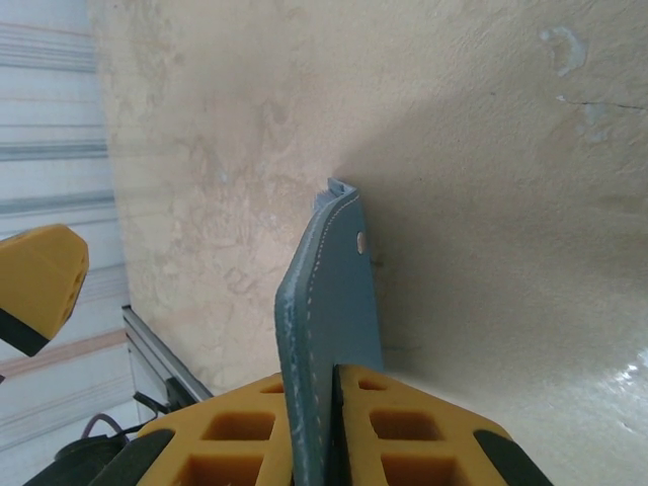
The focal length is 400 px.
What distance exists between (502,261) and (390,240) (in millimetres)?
50

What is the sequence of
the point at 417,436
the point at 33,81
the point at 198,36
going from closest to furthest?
the point at 417,436 < the point at 198,36 < the point at 33,81

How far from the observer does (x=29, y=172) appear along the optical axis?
1.746 ft

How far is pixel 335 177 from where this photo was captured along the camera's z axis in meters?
0.19

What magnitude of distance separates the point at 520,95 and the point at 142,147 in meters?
0.39

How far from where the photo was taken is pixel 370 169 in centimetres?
17.5

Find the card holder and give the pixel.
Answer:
[329, 305]

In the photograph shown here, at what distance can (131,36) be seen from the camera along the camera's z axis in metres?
0.38

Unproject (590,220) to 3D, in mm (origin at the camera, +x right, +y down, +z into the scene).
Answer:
(77, -6, 113)

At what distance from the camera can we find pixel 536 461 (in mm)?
139

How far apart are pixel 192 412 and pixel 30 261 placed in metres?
0.18

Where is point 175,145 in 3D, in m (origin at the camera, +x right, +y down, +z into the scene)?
(-0.126, -0.082, 0.343)

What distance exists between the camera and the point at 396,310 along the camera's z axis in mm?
179

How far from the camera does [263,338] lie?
0.28 meters

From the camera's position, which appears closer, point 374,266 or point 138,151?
point 374,266

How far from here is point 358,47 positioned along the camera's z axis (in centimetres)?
16.8

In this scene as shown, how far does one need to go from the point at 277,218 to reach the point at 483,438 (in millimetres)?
191
